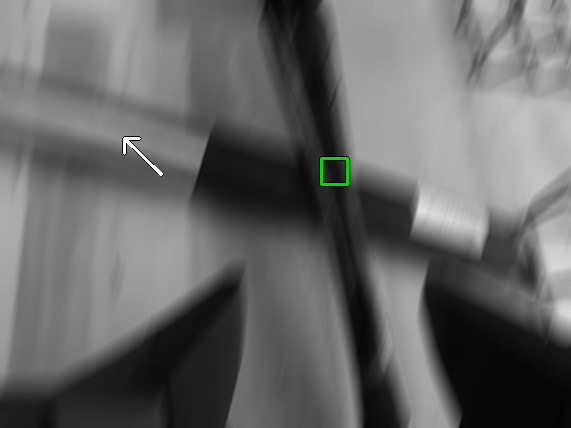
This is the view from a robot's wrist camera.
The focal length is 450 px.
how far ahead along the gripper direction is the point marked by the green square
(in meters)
Around 0.015 meters forward.
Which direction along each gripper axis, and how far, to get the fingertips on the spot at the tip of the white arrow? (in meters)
Move the gripper 0.052 meters to the left, 0.035 meters up and 0.009 meters forward.
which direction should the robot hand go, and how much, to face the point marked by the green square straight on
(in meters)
Move 0.001 meters to the left and 0.025 meters up to align with the point marked by the green square.
